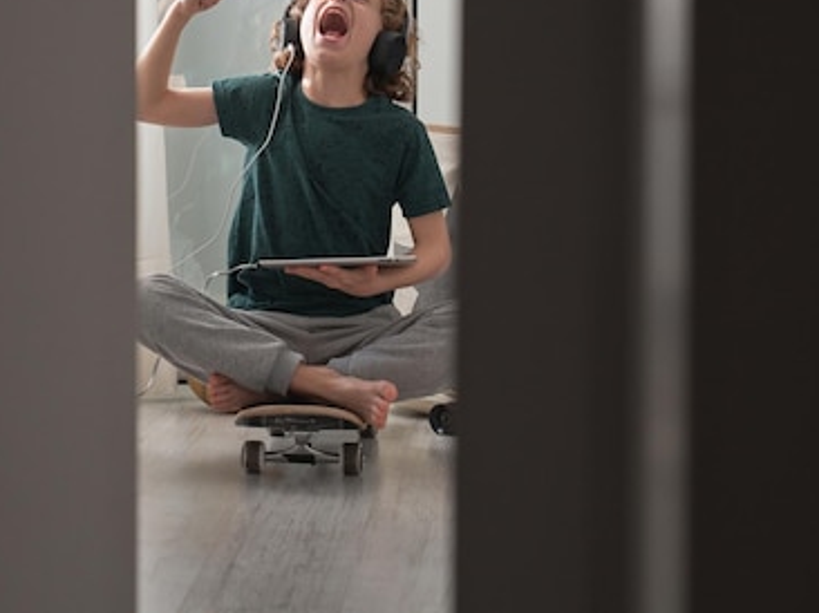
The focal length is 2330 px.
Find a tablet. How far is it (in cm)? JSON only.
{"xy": [336, 260], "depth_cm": 362.2}
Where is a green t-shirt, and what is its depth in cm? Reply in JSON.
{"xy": [318, 189], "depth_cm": 383.4}
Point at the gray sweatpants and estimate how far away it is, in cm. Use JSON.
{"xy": [305, 336], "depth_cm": 369.2}
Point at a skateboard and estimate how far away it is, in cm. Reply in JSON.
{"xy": [305, 437], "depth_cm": 340.8}
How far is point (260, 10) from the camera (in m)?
4.49
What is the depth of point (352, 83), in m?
3.85
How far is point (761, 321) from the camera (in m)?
1.52
